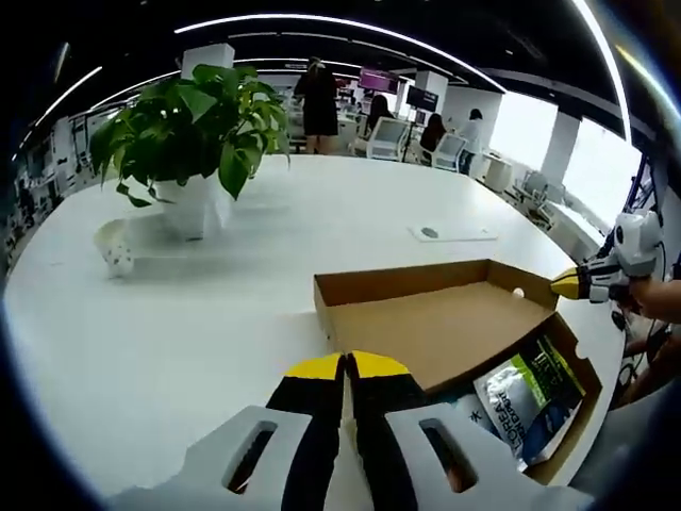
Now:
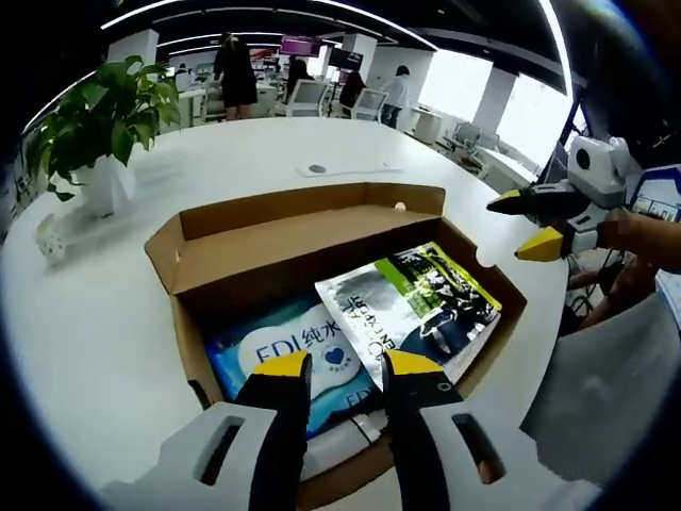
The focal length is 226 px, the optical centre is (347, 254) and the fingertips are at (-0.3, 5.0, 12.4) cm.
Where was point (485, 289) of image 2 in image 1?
[577, 378]
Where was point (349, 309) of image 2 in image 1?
[497, 403]
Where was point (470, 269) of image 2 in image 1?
[569, 360]
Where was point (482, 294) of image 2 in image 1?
[575, 383]
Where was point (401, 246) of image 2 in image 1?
[527, 341]
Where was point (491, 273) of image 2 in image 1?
[583, 364]
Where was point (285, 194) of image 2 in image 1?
[419, 269]
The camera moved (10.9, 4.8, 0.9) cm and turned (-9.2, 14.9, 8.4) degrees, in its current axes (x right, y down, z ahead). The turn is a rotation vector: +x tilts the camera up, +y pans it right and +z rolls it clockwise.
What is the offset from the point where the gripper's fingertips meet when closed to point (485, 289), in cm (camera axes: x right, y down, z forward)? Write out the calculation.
Same point in image 1: (577, 378)
Lens distortion: too large to triangulate
Depth by eye ~ 22.6 cm
Right of the camera ~ 16.1 cm
Down from the camera ~ 4.1 cm
Offset = (right, down, depth) - fingertips = (16.1, 4.1, 22.6) - (-0.3, 5.0, 12.4) = (16.4, -0.9, 10.2) cm
Between the fingers? no
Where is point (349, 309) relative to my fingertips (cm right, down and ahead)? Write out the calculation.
Same point in image 1: (497, 403)
Lens distortion: too large to triangulate
Depth by eye ~ 17.9 cm
Right of the camera = (x - centre x) * depth / focal length = (349 - 347) * 17.9 / 226 = 0.2 cm
Down from the camera = (y - centre y) * depth / focal length = (309 - 254) * 17.9 / 226 = 4.4 cm
Offset = (right, down, depth) - fingertips = (0.2, 4.4, 17.9) - (-0.3, 5.0, 12.4) = (0.5, -0.6, 5.5) cm
Between the fingers? no
